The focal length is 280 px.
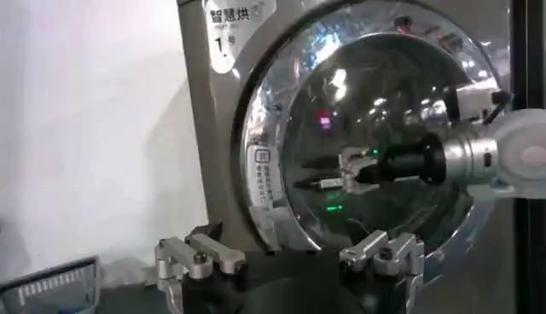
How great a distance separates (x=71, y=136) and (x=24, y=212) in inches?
14.71

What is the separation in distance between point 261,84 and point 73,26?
107.0 centimetres

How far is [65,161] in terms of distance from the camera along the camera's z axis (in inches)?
45.73

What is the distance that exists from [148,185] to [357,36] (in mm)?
1075

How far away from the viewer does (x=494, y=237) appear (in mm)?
615

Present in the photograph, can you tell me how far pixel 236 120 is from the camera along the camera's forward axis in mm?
487

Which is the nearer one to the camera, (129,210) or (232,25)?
(232,25)

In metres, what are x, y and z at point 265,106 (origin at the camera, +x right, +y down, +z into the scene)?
(-0.009, -0.084, 0.466)

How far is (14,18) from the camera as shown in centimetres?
106.5

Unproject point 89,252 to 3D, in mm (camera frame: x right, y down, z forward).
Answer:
(-801, 421, 1228)

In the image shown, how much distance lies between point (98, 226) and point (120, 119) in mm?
476

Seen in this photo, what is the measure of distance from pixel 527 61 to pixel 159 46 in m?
1.188

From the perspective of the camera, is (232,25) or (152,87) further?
(152,87)

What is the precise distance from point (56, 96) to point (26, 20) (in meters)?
0.292

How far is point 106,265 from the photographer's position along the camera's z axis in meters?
1.247

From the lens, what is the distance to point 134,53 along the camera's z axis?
3.788ft

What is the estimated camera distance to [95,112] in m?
1.157

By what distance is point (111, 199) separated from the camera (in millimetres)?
1213

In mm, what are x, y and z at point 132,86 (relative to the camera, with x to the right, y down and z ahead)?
(-579, -295, 1170)

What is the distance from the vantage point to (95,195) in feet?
3.938
